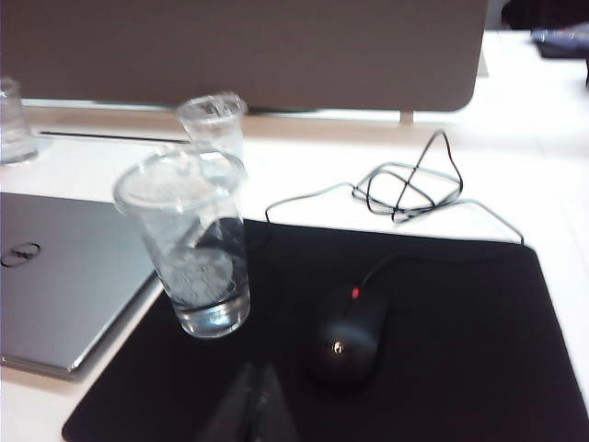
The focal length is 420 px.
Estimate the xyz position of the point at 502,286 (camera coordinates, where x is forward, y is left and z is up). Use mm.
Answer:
(392, -188, -63)

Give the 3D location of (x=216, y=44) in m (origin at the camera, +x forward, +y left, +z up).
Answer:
(0.743, 0.147, 0.309)

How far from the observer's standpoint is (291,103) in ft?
2.54

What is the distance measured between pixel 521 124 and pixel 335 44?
0.33 meters

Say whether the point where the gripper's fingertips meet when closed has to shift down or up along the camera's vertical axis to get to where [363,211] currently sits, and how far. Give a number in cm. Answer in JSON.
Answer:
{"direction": "up", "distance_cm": 4.7}

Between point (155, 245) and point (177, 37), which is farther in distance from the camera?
point (177, 37)

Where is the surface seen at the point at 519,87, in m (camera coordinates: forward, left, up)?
(0.836, -0.437, 0.262)

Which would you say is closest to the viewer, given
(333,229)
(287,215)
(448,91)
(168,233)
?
(168,233)

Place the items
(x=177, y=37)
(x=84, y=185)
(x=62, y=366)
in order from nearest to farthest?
(x=62, y=366) < (x=84, y=185) < (x=177, y=37)

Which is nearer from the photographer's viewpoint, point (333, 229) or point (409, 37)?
point (333, 229)

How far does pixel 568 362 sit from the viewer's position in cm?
32.2

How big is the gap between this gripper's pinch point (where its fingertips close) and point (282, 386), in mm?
243

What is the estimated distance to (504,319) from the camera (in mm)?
360

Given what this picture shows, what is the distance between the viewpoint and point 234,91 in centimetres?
79.2

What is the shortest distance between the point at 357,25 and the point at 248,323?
1.661ft

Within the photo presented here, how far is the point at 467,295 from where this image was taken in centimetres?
38.6

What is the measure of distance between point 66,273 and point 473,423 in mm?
391

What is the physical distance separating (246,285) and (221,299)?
0.095 feet

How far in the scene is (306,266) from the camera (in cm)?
43.3

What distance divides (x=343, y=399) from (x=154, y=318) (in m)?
0.19

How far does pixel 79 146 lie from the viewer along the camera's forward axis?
29.30 inches

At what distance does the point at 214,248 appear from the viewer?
30.9cm

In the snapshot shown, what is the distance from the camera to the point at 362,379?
1.037 feet

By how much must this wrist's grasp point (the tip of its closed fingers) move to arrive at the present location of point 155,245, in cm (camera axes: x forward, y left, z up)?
(20.4, 9.4, 1.9)

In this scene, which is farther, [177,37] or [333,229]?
[177,37]

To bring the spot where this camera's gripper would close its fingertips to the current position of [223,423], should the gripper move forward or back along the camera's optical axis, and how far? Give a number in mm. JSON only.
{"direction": "back", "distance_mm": 17}

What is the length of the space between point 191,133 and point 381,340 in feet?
1.17
